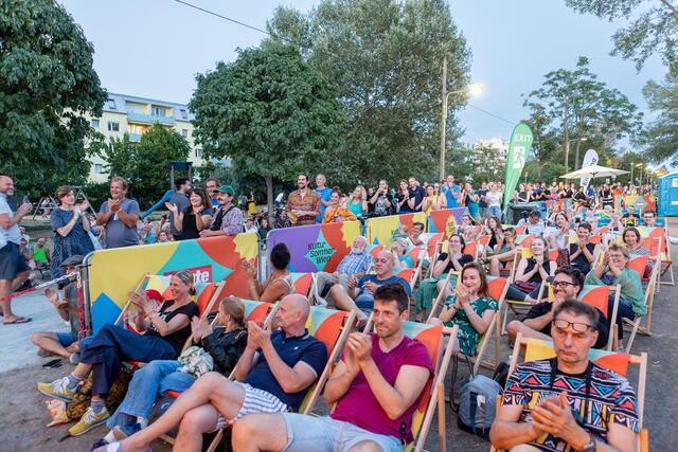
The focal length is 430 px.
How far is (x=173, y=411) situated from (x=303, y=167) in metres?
14.8

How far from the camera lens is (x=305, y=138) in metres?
16.4

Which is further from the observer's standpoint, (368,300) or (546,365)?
(368,300)

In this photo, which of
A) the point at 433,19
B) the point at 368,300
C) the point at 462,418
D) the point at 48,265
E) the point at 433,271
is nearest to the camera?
the point at 462,418

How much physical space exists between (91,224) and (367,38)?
589 inches

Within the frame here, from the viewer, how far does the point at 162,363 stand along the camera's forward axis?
3.13 meters

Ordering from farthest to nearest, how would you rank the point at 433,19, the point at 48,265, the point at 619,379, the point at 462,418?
the point at 433,19 → the point at 48,265 → the point at 462,418 → the point at 619,379

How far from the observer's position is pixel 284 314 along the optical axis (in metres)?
3.06

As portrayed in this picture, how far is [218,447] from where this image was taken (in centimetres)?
293

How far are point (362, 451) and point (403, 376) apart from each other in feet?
1.54

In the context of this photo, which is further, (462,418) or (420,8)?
(420,8)

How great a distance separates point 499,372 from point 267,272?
12.0ft

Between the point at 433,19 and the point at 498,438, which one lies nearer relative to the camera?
the point at 498,438

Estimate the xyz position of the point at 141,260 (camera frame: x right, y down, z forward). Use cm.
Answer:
(-208, 37, 455)

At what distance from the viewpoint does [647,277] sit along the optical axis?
6.08 m

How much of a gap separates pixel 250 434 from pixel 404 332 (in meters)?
1.34

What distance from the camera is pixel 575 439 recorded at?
197 cm

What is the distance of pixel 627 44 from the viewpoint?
19.2 m

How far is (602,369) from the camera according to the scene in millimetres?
2277

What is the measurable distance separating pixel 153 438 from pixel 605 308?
3957mm

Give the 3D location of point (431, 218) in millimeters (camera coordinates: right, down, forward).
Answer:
(2201, -176, 10258)

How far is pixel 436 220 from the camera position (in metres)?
10.4

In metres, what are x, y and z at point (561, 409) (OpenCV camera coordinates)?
(1.02, 0.83, 1.97)
